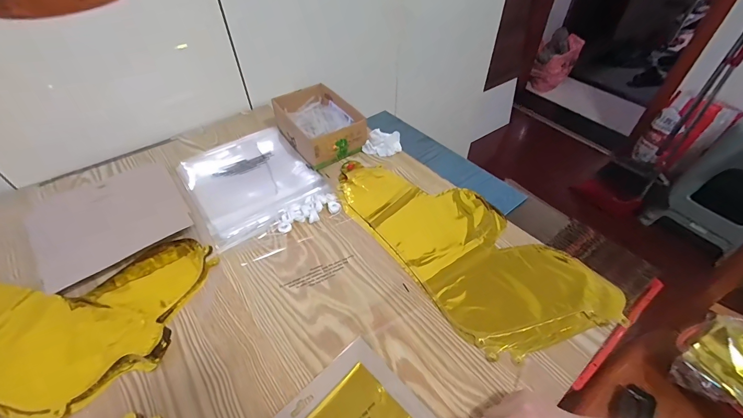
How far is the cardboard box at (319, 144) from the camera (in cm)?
68.5
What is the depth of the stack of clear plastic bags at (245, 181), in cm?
62.0
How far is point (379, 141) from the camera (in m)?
0.66
